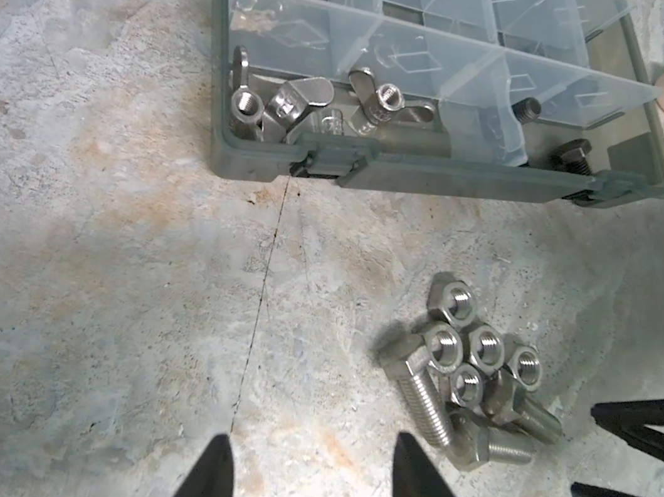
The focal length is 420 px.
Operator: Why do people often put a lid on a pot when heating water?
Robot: A lid keeps the heat in, so the water boils sooner.
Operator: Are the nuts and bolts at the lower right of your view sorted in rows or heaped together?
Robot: They are heaped together in a loose pile.
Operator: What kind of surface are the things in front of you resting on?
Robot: A worn, concrete-like surface
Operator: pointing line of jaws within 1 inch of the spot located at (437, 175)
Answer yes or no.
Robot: No
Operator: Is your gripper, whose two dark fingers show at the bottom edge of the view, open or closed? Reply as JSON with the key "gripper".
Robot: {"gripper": "open"}
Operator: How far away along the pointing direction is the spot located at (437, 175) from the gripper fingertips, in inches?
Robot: 5
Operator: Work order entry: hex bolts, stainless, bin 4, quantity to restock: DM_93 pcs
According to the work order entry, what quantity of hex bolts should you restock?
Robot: DM_93 pcs
